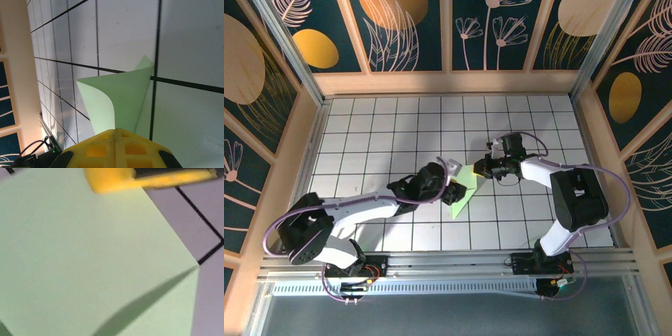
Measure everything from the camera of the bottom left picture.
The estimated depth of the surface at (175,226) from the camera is 24.6 cm.
